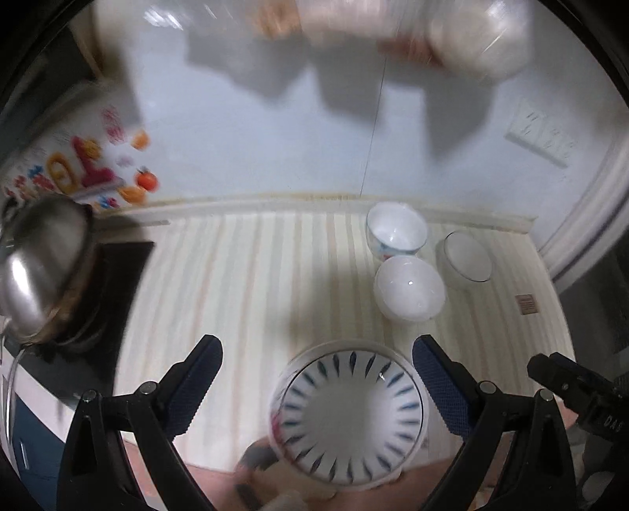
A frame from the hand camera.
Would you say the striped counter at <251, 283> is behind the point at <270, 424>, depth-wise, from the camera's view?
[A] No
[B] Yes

B

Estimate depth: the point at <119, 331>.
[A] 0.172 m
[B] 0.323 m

B

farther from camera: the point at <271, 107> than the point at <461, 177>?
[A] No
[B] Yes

A

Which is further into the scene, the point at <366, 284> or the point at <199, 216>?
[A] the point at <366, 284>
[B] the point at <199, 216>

B

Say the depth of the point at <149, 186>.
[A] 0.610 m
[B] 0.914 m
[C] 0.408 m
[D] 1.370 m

C

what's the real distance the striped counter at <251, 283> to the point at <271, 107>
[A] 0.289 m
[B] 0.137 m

A

